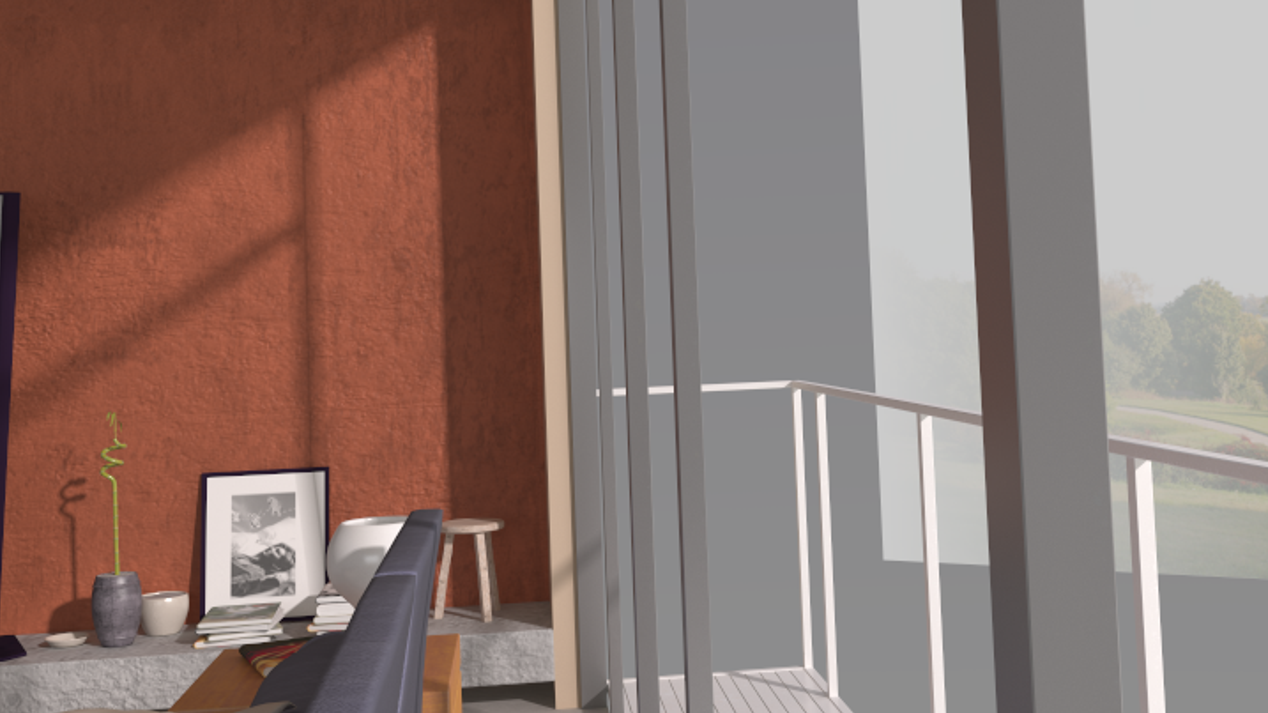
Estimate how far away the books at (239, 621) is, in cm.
547.7
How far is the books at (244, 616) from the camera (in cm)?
548.3
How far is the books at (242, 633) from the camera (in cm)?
548.9
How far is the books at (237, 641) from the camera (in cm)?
547.8
